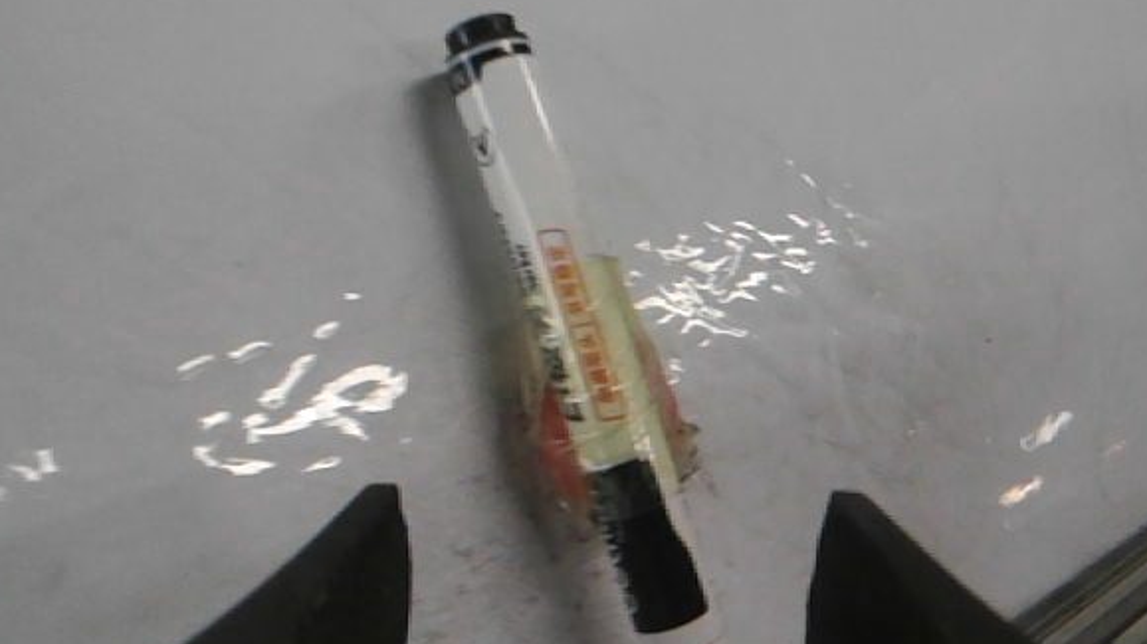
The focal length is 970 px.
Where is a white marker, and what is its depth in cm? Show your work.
Pixel: (571, 304)
Edge pixels: (564, 418), (651, 389)
Size in the image = sqrt((651 - 564)**2 + (418 - 389)**2) = 92 px
True size ~ 1.6 cm
Depth = focal length * true size / size in the image = 970 * 1.6 / 92 = 16.9 cm
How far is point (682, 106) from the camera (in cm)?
20.7
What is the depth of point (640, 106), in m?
0.201
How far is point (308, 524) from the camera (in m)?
0.155
